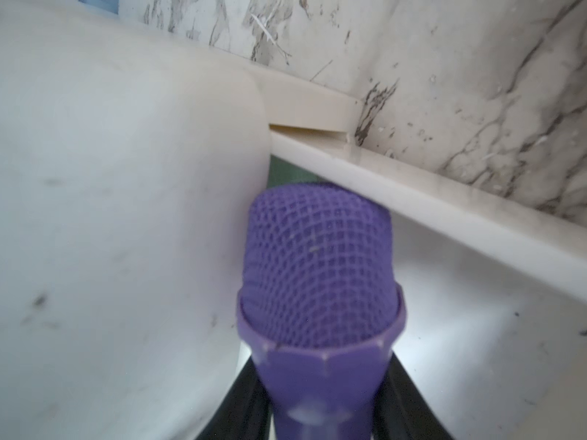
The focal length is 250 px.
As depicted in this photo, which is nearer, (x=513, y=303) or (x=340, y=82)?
(x=513, y=303)

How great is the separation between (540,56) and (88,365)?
0.536 ft

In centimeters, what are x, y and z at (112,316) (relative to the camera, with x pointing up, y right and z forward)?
(-2.1, -4.2, 6.2)

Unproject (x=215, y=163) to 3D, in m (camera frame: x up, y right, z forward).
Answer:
(0.013, -0.019, 0.064)

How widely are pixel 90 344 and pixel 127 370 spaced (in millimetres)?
13

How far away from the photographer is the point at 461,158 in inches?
4.10

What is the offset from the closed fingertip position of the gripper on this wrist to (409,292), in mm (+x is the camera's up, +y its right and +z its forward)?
(12, 56, 37)

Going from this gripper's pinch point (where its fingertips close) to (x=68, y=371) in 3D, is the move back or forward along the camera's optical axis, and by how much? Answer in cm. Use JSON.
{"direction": "back", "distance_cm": 3.7}

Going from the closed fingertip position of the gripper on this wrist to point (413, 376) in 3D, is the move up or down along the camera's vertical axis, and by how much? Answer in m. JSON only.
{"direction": "down", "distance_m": 0.037}

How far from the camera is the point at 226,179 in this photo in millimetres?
68

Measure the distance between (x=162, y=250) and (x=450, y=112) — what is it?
12.1cm

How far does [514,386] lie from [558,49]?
5.20 inches

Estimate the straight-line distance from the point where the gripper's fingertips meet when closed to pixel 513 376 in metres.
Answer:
0.096

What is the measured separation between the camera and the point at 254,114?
6.9 centimetres

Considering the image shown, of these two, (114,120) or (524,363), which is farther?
(524,363)

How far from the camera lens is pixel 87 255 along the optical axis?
55 millimetres

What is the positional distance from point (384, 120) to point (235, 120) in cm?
8.9

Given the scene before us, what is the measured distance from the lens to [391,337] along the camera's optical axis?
0.064 meters

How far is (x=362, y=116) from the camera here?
0.132m

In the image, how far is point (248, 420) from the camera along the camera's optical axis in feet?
0.220

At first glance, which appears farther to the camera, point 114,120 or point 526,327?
point 526,327

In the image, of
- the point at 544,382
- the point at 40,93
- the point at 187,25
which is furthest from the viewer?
the point at 187,25

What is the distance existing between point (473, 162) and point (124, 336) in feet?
0.446

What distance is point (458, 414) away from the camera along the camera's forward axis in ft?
0.417

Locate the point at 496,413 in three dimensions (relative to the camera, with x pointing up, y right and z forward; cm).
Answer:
(-9.0, 10.1, 11.4)

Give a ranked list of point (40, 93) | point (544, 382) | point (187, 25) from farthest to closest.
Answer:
point (187, 25), point (544, 382), point (40, 93)

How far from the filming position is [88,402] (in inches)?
2.56
